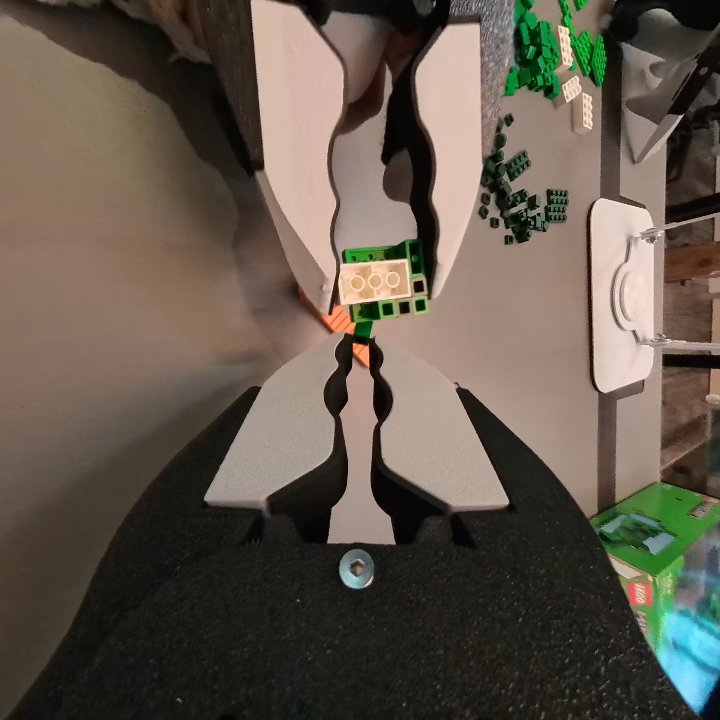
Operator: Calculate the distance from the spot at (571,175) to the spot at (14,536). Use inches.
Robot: around 19.5 inches
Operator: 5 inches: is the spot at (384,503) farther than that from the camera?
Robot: no
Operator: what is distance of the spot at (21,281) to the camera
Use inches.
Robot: around 4.9 inches
